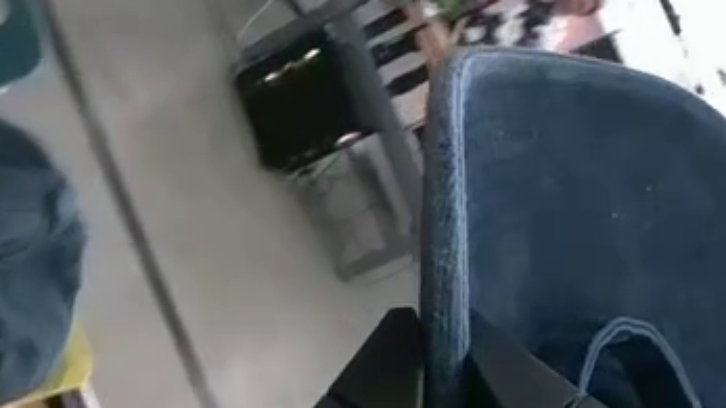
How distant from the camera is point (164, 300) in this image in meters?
2.009

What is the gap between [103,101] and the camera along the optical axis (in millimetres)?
2172

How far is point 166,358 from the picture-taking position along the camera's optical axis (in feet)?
6.207

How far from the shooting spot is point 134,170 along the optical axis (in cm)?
215.6

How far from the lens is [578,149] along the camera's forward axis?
14.8 cm

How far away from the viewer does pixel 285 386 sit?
238.6 centimetres

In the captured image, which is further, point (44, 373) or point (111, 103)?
point (111, 103)

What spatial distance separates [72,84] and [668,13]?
2.734 meters

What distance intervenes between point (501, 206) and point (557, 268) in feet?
0.066

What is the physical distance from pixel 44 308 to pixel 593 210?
1.143ft

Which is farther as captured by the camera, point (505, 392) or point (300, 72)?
point (300, 72)

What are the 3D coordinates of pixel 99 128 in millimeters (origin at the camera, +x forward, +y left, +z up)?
(2086, 806, 230)

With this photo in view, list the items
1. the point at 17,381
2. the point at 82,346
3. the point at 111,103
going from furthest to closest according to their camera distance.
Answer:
the point at 111,103 → the point at 82,346 → the point at 17,381

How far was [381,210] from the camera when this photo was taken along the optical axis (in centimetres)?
320.8

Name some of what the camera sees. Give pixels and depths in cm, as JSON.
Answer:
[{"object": "fabric", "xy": [614, 239], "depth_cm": 15.1}]

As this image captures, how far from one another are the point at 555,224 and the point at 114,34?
2.502 metres

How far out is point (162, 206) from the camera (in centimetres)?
220.6

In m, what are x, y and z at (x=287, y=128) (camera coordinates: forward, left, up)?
(2.942, 0.322, 0.324)
